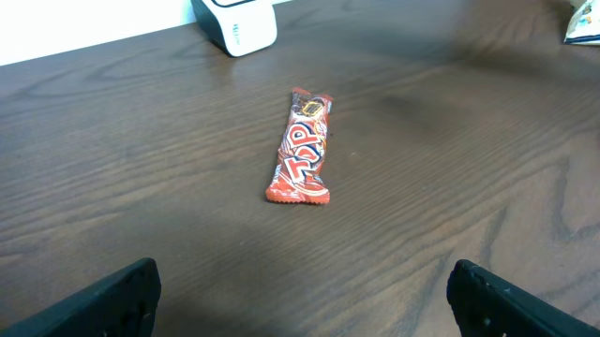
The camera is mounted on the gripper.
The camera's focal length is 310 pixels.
<question>From where the camera stands, is pixel (521, 306) or pixel (193, 245) closer?</question>
<answer>pixel (521, 306)</answer>
<question>From where the camera stands, is pixel (536, 199) or pixel (203, 246) closer?</question>
<answer>pixel (203, 246)</answer>
<question>From where the camera stands, is pixel (168, 290) or pixel (423, 16) closer?</question>
<answer>pixel (168, 290)</answer>
<question>distance from camera to pixel (143, 218)? [millimeters]</question>
<answer>259 millimeters</answer>
<question>How far apart are pixel (203, 246) and pixel (423, 16) in real space, point to point? [millimeters]</question>
<answer>572 millimeters</answer>
